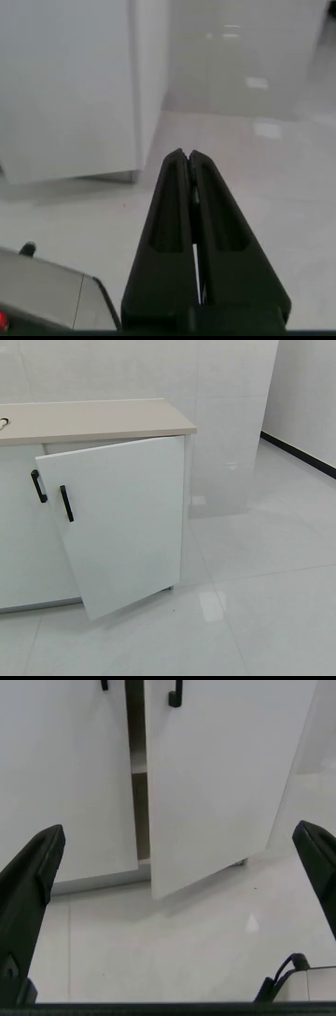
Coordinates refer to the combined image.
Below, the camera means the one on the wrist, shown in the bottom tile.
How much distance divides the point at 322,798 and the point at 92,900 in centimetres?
101.6

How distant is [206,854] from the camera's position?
2.613ft

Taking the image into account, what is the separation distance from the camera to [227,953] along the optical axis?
0.77 m

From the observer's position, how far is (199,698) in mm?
560

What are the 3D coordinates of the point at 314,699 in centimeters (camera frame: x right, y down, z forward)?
(29.6, -30.2, 62.6)

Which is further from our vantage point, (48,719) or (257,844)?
(257,844)

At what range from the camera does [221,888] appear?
0.91 m

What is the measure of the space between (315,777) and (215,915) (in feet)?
3.02

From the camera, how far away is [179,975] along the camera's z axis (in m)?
0.72

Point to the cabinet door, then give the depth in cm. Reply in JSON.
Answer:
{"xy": [225, 773], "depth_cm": 67.5}

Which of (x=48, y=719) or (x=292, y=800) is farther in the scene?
(x=292, y=800)

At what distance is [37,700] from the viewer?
0.52 meters

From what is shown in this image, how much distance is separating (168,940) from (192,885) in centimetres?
19.7

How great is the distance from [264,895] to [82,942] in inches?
20.78

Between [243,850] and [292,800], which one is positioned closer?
[243,850]

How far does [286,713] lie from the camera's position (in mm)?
633

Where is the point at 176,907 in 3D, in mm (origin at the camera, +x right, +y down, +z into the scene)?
(24, 167, 858)

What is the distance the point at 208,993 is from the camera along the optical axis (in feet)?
2.29
